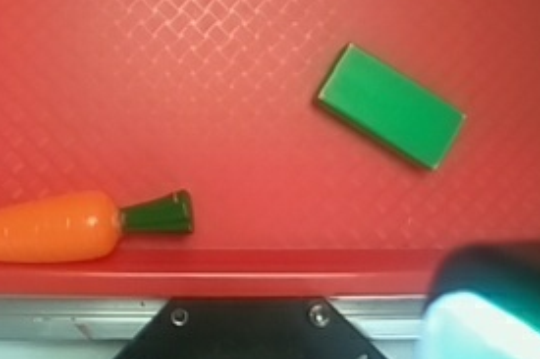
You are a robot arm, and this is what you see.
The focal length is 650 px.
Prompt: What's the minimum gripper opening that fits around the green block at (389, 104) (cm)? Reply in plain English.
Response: The width across the green block at (389, 104) works out to 3.1 centimeters.

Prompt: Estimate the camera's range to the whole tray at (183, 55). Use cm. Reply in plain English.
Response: The estimated depth of the whole tray at (183, 55) from the camera is 29.3 centimeters.

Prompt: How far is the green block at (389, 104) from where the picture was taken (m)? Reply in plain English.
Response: The green block at (389, 104) is at a depth of 0.281 meters.

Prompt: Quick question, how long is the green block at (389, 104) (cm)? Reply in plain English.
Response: The actual length of the green block at (389, 104) is close to 6.2 centimeters.

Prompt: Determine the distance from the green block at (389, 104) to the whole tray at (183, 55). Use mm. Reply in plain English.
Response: distance from the green block at (389, 104) to the whole tray at (183, 55) is roughly 93 millimeters

